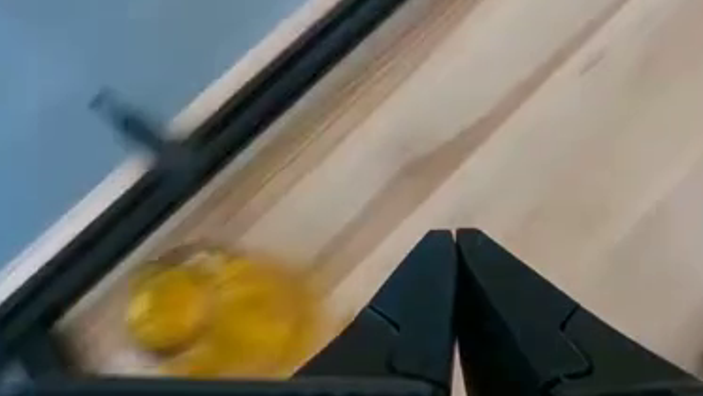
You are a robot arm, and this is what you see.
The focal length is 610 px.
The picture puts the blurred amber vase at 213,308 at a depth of 24 centimeters.
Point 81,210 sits 35 centimeters from the camera.
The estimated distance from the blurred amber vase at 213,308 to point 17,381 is 15 centimeters.
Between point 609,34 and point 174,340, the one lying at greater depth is point 609,34.
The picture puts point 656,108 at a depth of 32 centimeters.
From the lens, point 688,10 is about 33 centimeters away.
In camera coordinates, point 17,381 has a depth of 32 centimeters.
